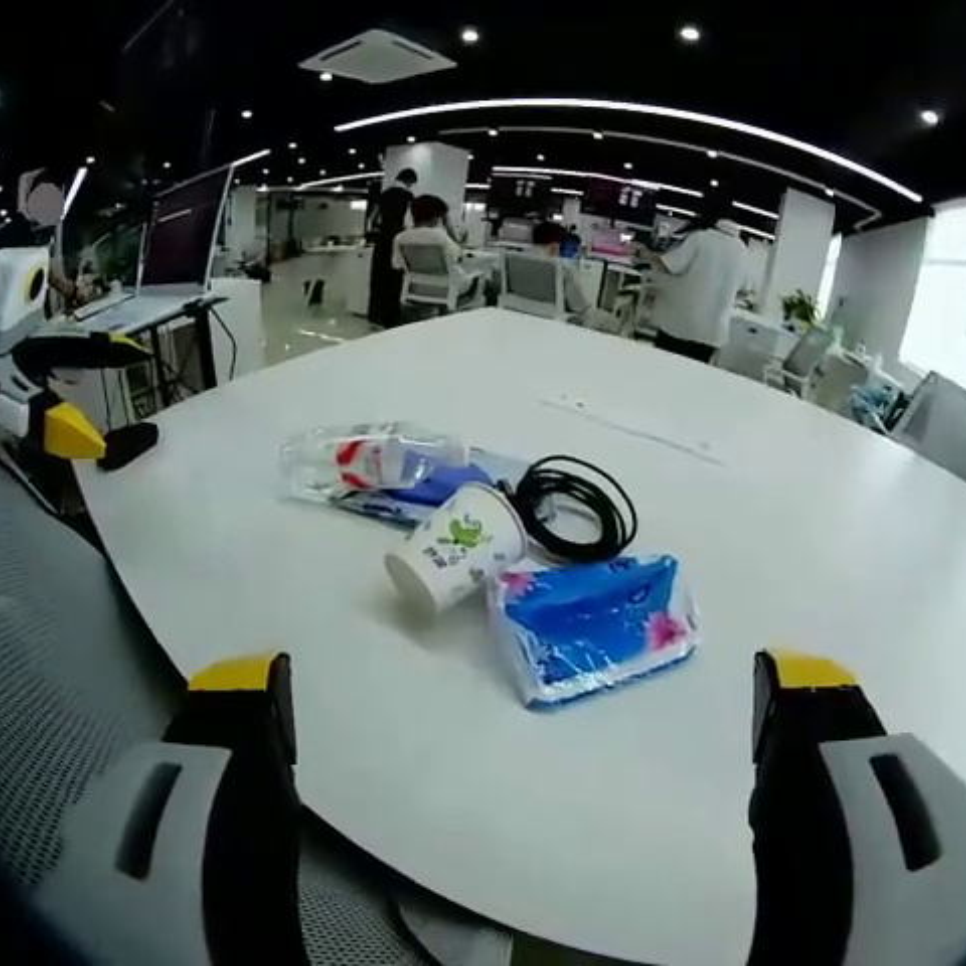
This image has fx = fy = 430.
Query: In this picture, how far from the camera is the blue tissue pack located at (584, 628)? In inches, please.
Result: 10.3
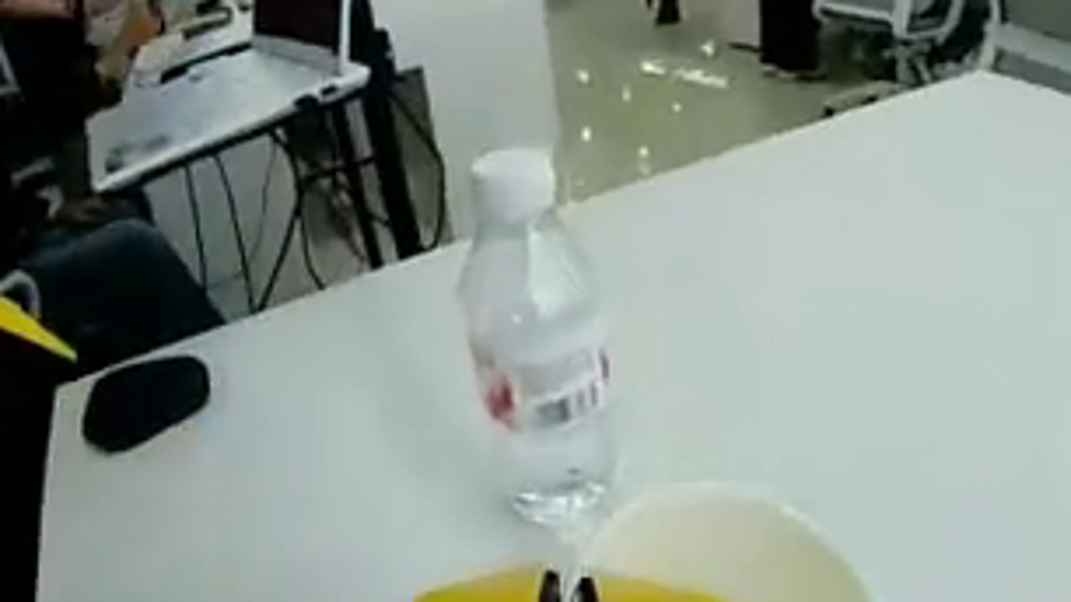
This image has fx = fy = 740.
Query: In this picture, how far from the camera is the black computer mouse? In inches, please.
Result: 16.9
